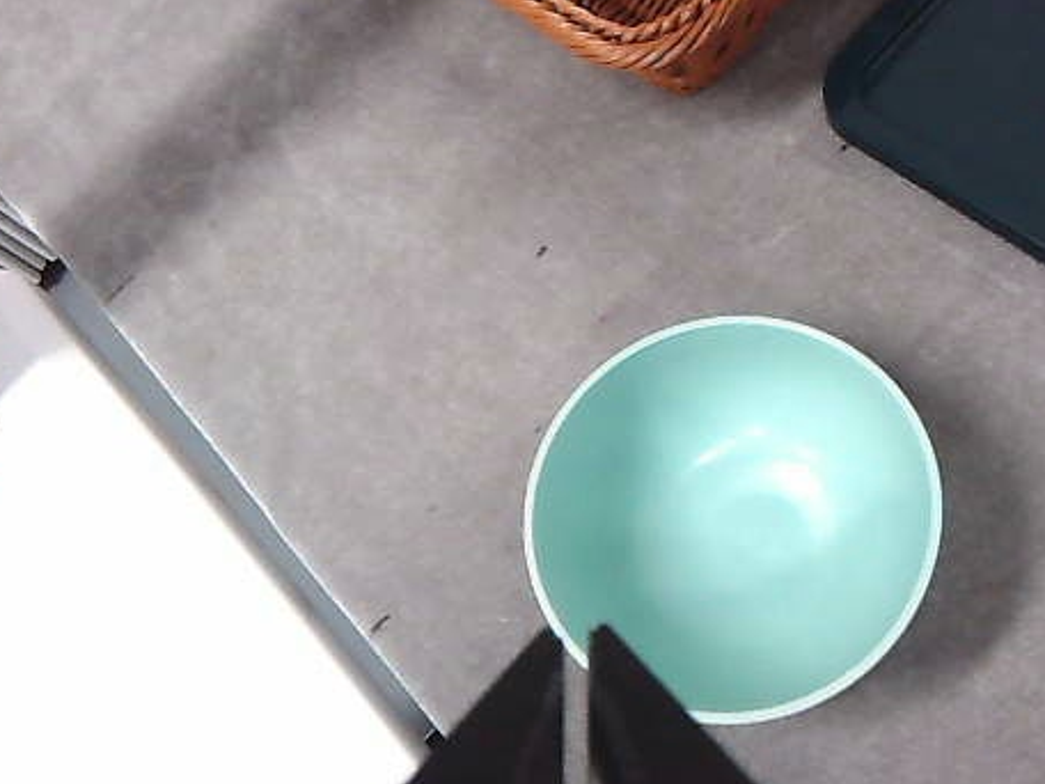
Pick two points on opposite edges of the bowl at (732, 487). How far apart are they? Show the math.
Actual size ≈ 12.2 cm
Opposite edges: (550, 424), (919, 602)
Size in pixels = √((919 - 550)² + (602 - 424)²) = 410 px
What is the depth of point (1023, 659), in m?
0.307
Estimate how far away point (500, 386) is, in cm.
40.0
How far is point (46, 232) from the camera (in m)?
0.517
